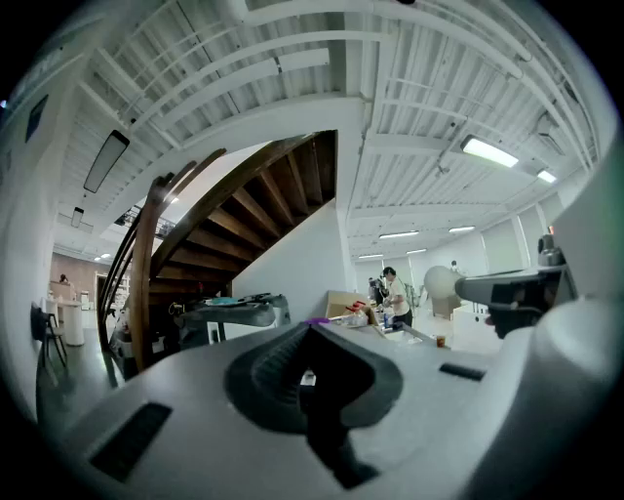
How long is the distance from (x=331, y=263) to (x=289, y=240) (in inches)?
28.08

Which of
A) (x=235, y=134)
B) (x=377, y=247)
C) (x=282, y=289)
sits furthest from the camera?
(x=377, y=247)

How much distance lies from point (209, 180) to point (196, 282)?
1.335 meters

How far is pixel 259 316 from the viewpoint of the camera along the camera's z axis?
860 millimetres

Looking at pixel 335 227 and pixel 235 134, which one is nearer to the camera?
pixel 235 134

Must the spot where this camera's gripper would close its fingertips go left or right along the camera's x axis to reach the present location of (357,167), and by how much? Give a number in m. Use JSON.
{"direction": "right", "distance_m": 0.515}

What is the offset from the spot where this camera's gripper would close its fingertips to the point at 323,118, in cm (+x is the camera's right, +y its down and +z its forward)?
(9.6, -102.5, 75.8)

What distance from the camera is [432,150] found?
3.638 feet

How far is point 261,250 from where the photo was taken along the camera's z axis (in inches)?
83.44

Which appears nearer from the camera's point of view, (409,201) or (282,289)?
(282,289)

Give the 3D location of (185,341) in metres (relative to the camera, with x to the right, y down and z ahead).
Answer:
(-0.779, 0.575, 0.676)

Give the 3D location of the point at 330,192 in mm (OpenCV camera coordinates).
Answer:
(321, -886, 2165)

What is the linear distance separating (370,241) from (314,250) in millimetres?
2914

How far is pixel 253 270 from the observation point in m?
2.132

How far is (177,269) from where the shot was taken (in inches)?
49.41

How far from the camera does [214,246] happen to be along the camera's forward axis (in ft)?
4.453

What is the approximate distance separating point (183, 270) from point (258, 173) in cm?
132.4

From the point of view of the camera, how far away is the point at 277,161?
3.691ft

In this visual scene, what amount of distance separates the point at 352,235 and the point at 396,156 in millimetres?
2982

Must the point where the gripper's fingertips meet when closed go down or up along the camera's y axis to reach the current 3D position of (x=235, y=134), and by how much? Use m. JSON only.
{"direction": "up", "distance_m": 0.954}

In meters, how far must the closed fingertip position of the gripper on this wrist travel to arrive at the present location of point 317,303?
2.000

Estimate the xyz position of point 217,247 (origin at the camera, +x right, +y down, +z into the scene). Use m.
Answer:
(-0.955, -0.030, 1.398)

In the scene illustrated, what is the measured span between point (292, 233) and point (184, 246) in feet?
4.599

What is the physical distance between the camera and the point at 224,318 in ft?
2.516

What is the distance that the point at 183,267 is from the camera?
1.335 meters

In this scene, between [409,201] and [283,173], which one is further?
[409,201]

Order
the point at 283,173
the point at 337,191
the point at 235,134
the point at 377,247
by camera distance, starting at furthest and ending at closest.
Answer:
the point at 377,247
the point at 337,191
the point at 283,173
the point at 235,134
